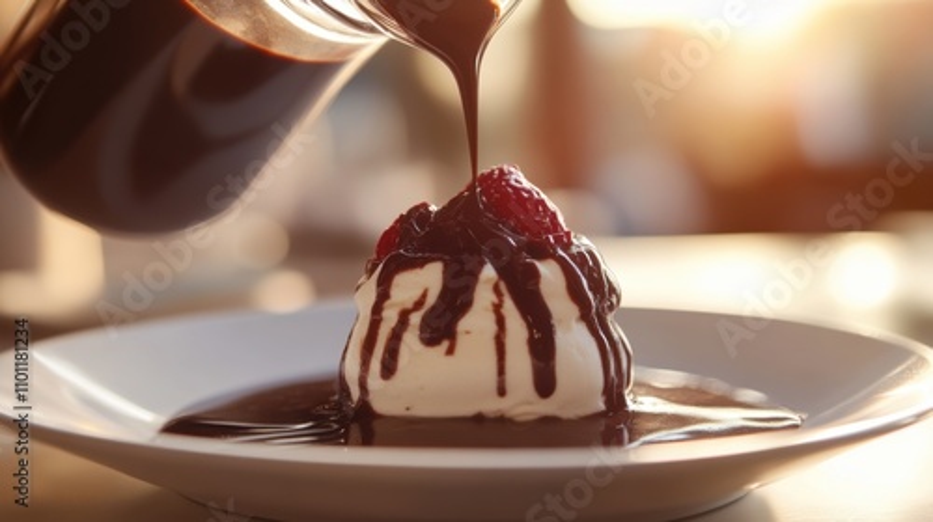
Estimate depth: the raspberry seen at (521, 206). Use centimetres. Format: JSON
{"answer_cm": 38.3}
Tell me the distance from the viewpoint to the spot at pixel (66, 15). Use centimetres. Format: JSON
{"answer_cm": 36.6}
what is distance of the spot at pixel (139, 114) to the camera
Use centimetres. Format: JSON
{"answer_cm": 37.6}
